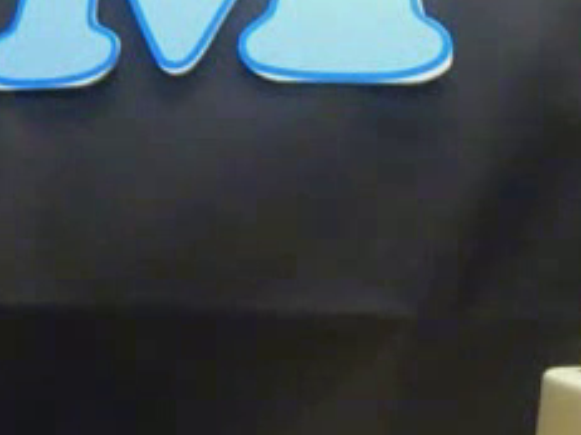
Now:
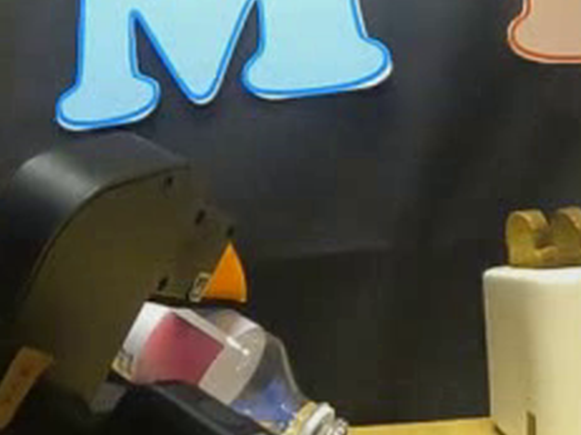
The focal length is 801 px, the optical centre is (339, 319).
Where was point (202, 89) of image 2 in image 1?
[180, 53]
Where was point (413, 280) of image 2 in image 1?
[433, 365]
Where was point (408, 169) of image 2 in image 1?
[450, 209]
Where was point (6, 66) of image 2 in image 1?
out of view
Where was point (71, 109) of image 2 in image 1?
out of view
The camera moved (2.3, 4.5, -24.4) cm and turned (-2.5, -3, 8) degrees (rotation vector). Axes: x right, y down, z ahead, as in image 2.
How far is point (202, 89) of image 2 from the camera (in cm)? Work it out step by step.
Same point in image 1: (180, 53)
Lens distortion: too large to triangulate
Depth ≈ 78.1 cm
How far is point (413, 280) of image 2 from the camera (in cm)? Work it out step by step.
Same point in image 1: (433, 365)
Lens distortion: too large to triangulate
Depth ≈ 79.2 cm
